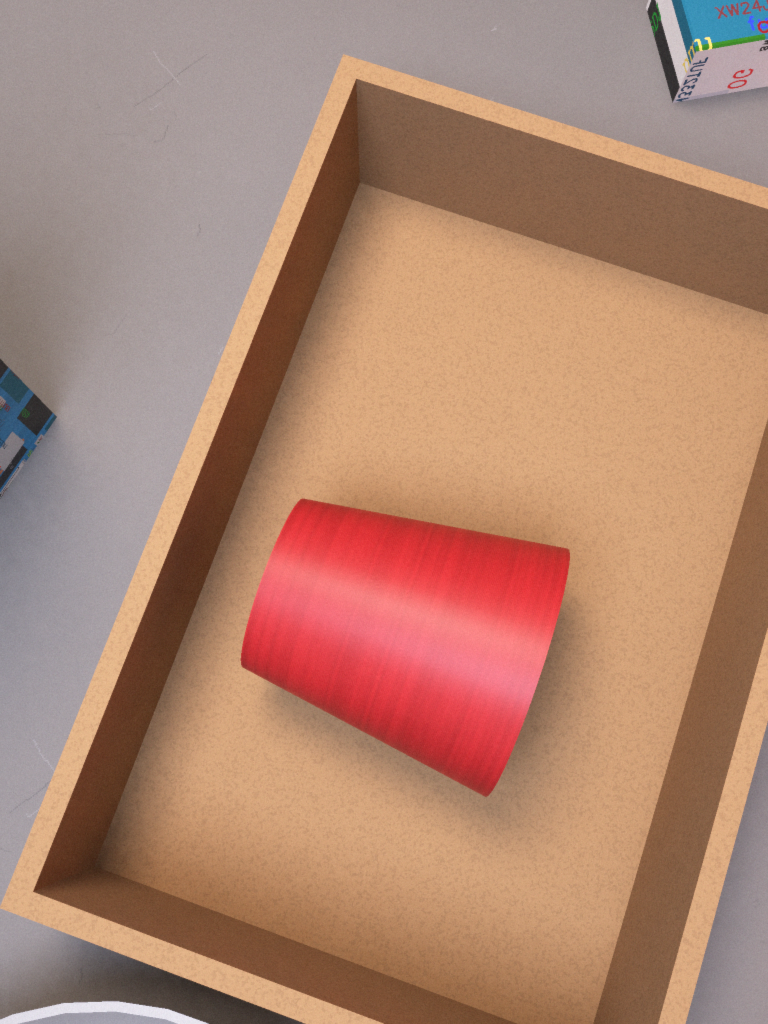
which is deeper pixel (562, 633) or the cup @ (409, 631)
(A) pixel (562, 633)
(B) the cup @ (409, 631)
A
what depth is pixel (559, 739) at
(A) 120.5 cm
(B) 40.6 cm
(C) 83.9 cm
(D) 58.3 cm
B
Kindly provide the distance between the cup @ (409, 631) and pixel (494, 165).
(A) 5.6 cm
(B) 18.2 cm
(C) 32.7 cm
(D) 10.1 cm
B
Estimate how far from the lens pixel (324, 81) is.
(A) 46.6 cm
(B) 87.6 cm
A
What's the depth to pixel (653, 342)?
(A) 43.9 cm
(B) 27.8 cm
A
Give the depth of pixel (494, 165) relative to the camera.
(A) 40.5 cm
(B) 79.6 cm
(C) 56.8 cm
A
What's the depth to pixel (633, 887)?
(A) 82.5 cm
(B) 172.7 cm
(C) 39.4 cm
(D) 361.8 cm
C
